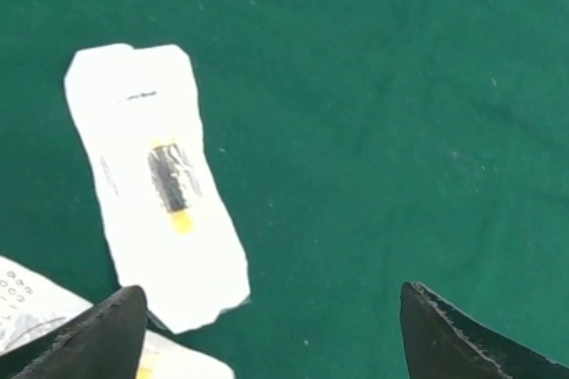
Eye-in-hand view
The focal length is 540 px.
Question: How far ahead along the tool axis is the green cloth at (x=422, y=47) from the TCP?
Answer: 18.9 cm.

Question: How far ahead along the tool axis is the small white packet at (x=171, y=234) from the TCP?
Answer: 5.3 cm.

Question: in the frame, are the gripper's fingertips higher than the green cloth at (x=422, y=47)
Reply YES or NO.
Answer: NO.

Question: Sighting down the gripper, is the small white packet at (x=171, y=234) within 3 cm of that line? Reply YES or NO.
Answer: NO.

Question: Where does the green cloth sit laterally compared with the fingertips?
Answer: Right by 7.7 cm.

